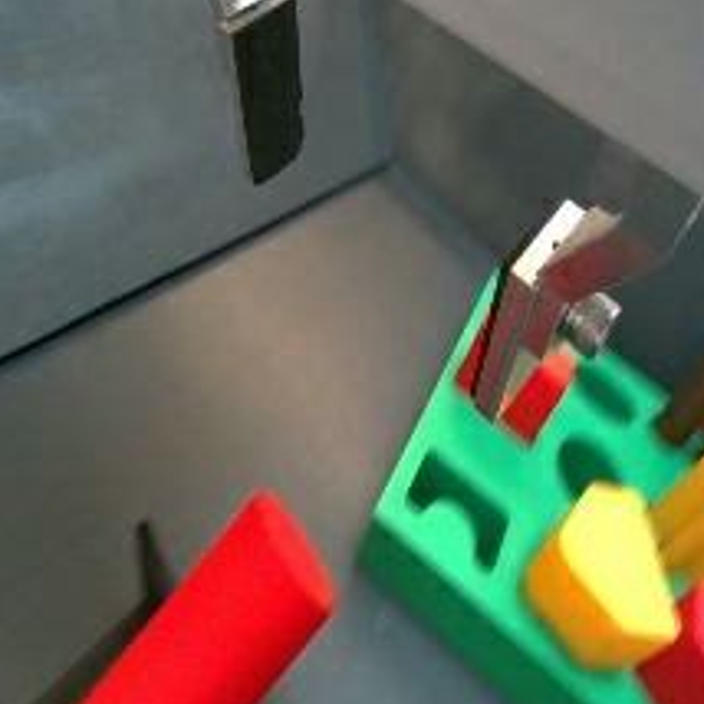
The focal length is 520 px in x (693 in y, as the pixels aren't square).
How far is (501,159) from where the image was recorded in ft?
1.724

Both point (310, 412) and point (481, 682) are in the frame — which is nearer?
point (481, 682)

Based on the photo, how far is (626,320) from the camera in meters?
0.482

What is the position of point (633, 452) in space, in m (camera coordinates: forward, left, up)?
(0.390, -0.215, -0.058)

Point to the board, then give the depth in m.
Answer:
(439, 528), 0.315 m

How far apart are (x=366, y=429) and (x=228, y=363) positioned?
0.375 feet

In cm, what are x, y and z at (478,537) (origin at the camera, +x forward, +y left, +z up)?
(35.6, -8.8, -9.7)

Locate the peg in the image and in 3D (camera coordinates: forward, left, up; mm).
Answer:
(195, 653), at (191, 59, -85)

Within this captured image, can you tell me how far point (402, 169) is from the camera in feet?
1.958

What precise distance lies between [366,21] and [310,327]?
0.985ft

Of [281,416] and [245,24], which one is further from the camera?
[281,416]

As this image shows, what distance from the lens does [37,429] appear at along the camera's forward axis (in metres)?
0.333

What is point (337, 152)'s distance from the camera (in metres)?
0.543

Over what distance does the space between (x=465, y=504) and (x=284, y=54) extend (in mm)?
266

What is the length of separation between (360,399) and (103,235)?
22.0 centimetres

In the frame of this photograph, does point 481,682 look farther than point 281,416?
No

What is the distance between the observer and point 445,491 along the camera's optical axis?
0.355m

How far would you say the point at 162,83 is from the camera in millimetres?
422

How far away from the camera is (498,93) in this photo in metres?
0.516
